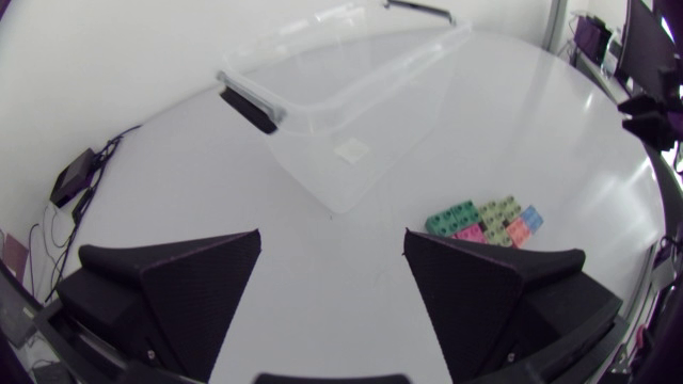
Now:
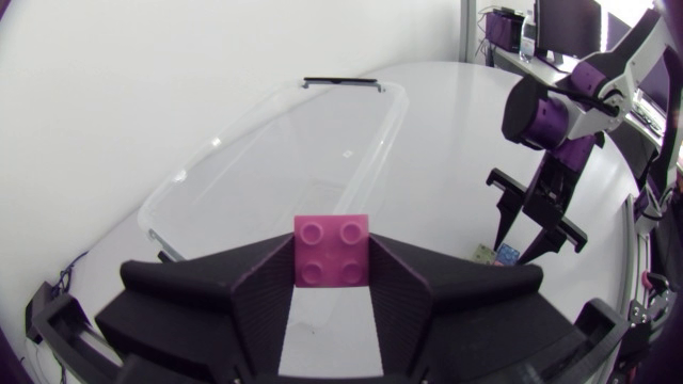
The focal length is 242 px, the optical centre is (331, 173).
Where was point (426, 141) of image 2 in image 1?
[489, 96]
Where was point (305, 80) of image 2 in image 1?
[388, 1]
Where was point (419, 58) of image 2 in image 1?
[506, 34]
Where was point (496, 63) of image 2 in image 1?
[579, 67]
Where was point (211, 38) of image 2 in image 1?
out of view
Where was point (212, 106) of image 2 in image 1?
[298, 17]
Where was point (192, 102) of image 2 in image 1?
[279, 10]
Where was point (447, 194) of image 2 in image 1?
[494, 144]
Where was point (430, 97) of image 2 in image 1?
[504, 65]
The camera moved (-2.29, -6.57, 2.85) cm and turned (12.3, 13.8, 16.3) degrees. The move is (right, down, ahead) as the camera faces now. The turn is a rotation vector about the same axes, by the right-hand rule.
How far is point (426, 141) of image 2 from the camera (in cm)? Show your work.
In image 1: (489, 96)
Lens distortion: too large to triangulate
Estimated depth ≈ 46.6 cm
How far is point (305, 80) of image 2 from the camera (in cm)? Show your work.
In image 1: (388, 1)
Lens distortion: too large to triangulate
Estimated depth ≈ 32.1 cm
